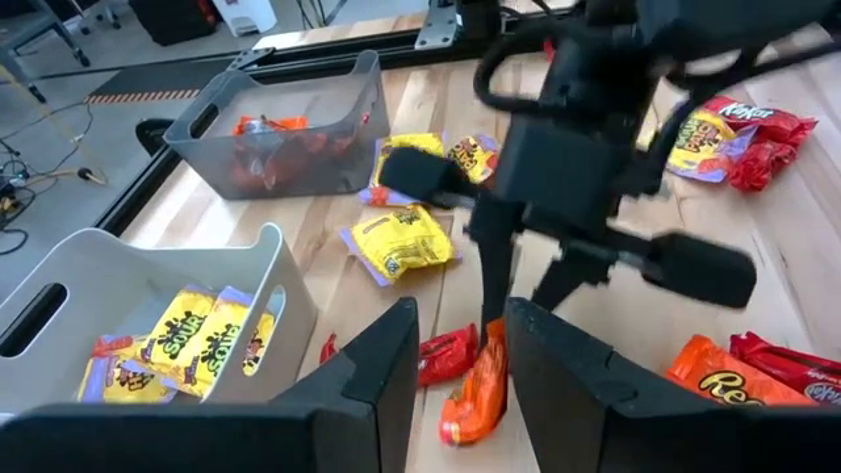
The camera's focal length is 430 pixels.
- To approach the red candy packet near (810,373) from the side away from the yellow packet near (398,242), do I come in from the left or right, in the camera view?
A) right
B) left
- A) right
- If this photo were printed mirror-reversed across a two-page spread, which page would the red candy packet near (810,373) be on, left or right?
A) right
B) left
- B) left
